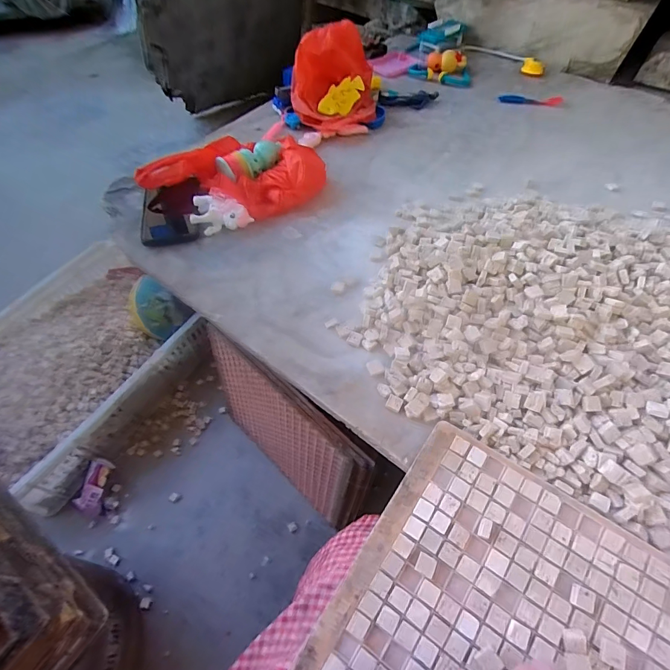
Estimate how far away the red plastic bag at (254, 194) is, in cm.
59.6
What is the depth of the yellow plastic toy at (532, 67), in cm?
86.5
